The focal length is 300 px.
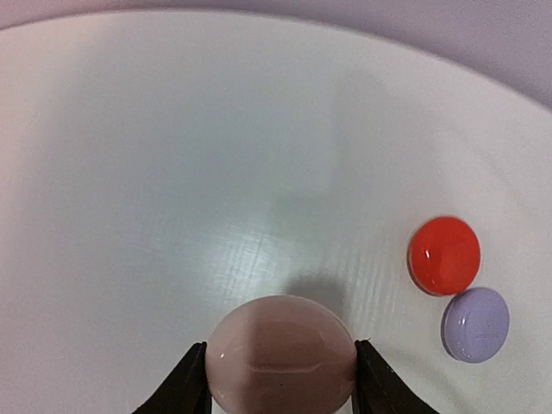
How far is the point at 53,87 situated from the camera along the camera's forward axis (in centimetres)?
21.9

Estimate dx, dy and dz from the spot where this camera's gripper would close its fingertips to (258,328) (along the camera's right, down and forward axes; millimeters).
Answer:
(-7, -18, -15)

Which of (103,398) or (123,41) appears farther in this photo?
(123,41)

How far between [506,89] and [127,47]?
37.4 cm

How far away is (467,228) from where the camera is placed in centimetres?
15.7

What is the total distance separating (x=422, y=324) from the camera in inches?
6.27

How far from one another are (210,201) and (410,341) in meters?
0.154

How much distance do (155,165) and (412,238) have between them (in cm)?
17.9

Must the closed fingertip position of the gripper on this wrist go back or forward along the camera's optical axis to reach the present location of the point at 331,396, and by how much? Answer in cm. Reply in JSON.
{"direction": "back", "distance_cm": 2.0}

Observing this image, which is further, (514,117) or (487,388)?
(514,117)

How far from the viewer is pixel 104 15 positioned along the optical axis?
0.812 ft

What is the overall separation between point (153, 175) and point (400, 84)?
20.0 centimetres

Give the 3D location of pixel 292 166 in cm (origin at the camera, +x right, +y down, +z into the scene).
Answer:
(1.0, -2.5, 18.9)

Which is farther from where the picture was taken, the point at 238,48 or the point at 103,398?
the point at 238,48

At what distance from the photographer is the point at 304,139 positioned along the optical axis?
0.639 feet

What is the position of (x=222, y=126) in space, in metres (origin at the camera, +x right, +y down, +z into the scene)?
(-0.039, -0.056, 0.198)

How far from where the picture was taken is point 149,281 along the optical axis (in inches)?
6.66

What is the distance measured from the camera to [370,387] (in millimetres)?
71

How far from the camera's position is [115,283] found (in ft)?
0.553

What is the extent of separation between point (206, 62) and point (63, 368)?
0.262m

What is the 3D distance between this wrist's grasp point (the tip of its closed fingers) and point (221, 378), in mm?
27

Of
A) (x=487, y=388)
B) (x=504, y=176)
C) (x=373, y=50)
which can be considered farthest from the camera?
(x=373, y=50)

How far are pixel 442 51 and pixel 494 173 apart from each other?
123mm

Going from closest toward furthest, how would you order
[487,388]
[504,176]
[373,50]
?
1. [487,388]
2. [504,176]
3. [373,50]

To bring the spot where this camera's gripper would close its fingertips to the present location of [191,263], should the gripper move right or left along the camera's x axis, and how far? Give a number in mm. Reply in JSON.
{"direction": "left", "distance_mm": 54}

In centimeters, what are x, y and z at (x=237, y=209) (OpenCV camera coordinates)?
(-2.5, 0.2, 18.2)

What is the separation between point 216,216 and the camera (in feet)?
0.592
